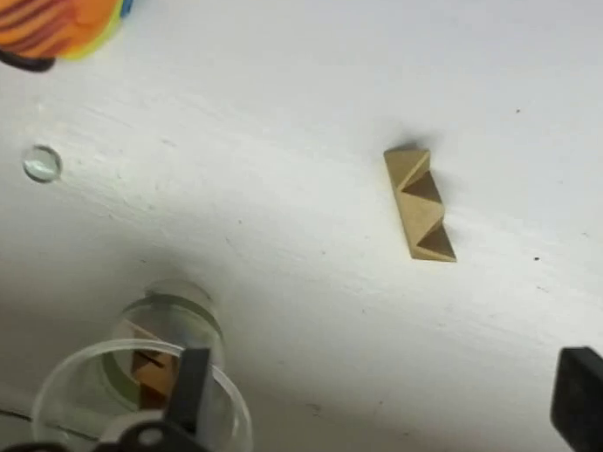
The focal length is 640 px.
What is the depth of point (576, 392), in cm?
14.8
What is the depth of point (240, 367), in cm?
39.6
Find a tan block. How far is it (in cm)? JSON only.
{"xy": [418, 208], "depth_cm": 33.1}
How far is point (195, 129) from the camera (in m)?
0.331
